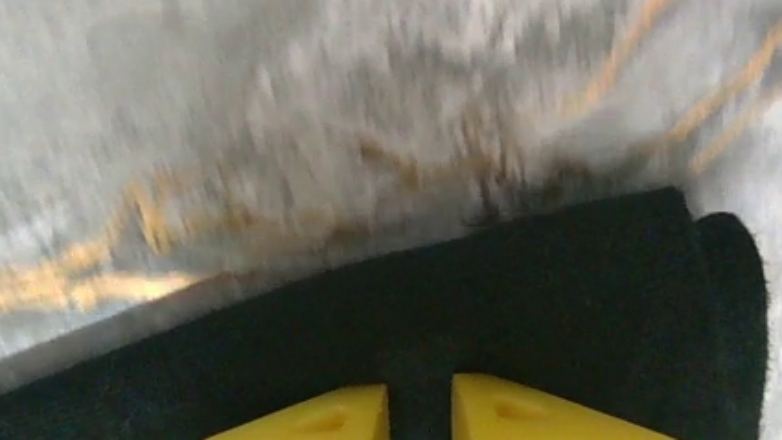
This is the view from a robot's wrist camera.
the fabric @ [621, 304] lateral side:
Right.
